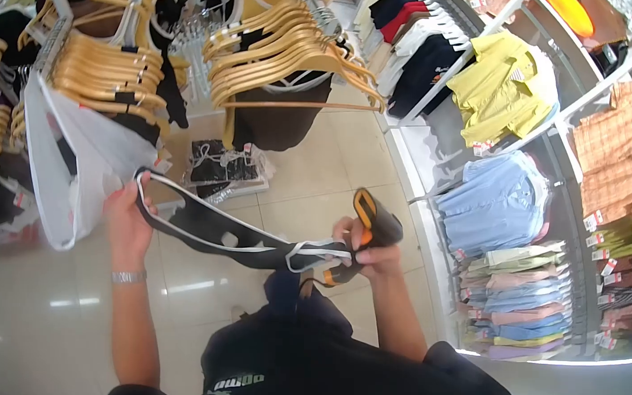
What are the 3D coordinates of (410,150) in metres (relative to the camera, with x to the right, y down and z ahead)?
(0.614, -0.303, 1.684)

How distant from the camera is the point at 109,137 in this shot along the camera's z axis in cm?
44.1

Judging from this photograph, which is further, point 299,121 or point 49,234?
point 299,121

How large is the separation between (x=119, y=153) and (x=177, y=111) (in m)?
0.33

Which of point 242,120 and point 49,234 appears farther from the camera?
point 242,120

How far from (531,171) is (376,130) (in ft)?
3.40

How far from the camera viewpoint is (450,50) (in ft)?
3.77

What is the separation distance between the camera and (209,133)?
1443mm

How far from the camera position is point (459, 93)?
119.9cm

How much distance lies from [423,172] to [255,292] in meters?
1.22

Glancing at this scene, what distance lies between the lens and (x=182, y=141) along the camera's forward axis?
122.2 centimetres

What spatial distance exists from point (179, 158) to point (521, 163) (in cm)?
163.7

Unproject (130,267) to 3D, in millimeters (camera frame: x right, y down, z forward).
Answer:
(-284, 106, 343)

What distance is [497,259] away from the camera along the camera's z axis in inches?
39.95

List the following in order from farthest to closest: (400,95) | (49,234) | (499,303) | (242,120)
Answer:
(400,95) > (499,303) > (242,120) > (49,234)

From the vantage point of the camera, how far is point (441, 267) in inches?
58.93

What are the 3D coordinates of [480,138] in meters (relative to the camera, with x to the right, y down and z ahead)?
(0.792, -0.288, 1.115)

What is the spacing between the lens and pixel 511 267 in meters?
0.96

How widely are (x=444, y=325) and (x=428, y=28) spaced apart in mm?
1706

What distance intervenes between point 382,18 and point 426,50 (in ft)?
1.20

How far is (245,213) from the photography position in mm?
1396

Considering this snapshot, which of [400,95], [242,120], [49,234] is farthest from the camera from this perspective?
[400,95]

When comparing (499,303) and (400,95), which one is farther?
(400,95)
